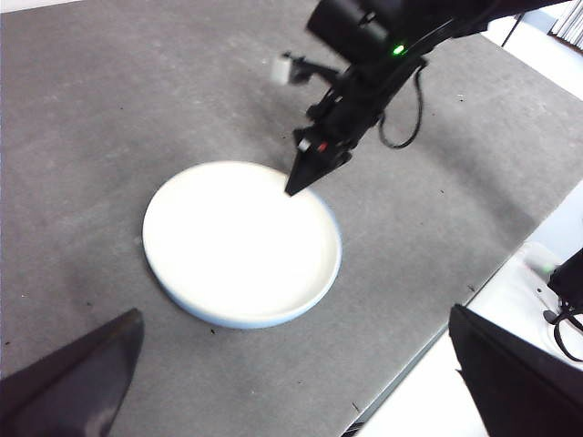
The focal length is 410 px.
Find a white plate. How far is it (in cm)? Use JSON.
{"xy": [236, 242], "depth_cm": 46.3}
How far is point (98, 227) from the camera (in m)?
0.46
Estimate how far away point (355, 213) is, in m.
0.55
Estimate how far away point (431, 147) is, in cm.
67.8
